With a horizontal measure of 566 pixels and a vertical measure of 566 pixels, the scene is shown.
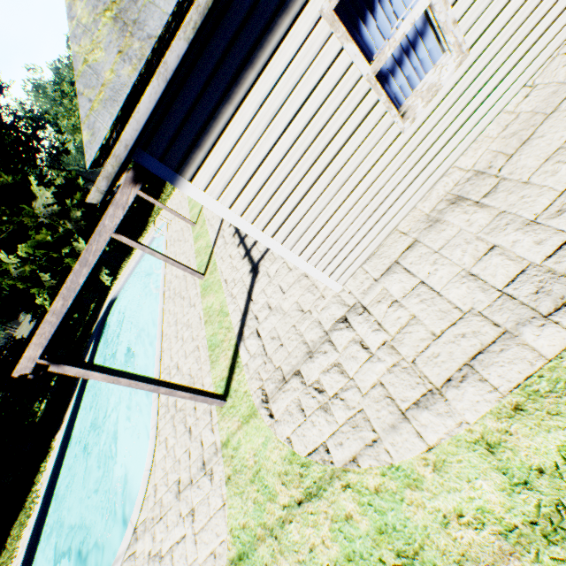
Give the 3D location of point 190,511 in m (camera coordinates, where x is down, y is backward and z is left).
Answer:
(3.93, -4.87, 1.59)

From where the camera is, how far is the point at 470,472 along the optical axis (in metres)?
2.43

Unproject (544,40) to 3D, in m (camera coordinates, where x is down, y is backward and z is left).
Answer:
(-2.91, -3.39, -3.13)

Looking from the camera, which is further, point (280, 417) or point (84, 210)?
point (84, 210)

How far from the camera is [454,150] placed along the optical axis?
3812 millimetres

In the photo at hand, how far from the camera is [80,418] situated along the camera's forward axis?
15.7 metres

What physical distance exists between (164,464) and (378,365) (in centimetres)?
549

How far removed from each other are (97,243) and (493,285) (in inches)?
172

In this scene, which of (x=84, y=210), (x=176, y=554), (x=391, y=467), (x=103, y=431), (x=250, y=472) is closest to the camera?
(x=391, y=467)

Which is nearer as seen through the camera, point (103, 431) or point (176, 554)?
point (176, 554)

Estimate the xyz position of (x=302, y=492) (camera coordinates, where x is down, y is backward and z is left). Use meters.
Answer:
(2.59, -3.50, -0.25)

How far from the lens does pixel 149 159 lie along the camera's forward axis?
2775 mm

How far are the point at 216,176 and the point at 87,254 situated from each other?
180 cm

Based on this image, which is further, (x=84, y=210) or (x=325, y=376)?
(x=84, y=210)

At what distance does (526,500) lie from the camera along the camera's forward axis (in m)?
2.13

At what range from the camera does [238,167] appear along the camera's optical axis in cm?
308

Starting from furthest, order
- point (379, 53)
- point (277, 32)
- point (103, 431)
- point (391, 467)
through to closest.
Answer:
point (103, 431)
point (379, 53)
point (391, 467)
point (277, 32)

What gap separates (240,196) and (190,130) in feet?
2.66

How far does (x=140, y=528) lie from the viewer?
228 inches

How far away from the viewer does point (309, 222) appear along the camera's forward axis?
146 inches

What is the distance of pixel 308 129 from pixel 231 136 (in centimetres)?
85

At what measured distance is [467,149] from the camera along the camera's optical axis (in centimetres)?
386

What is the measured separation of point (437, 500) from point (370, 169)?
3.54m
